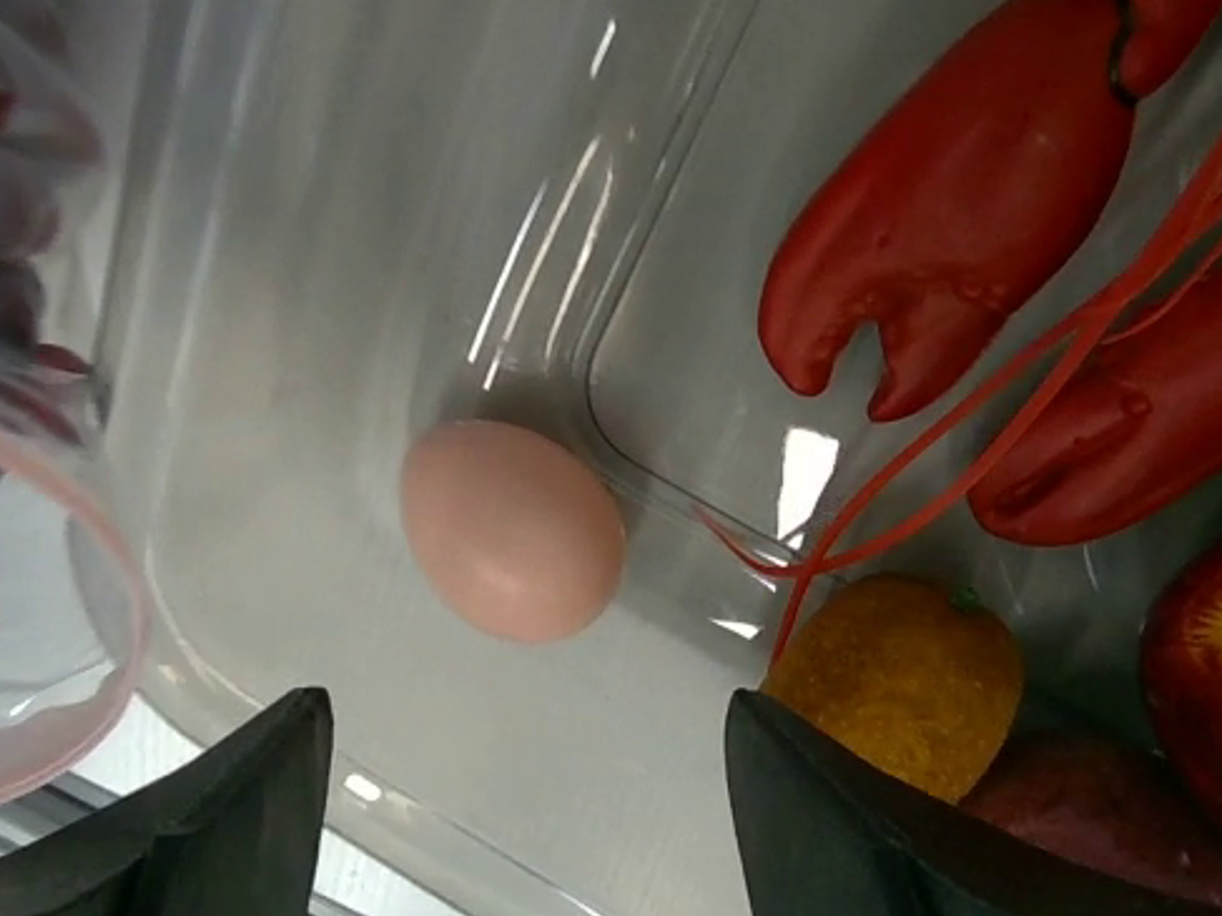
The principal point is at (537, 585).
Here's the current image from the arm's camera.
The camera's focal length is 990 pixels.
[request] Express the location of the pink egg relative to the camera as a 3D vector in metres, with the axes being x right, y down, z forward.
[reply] (-0.005, -0.013, 0.218)
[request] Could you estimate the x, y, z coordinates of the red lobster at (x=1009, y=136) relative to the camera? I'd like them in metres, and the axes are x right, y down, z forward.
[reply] (0.081, -0.076, 0.166)
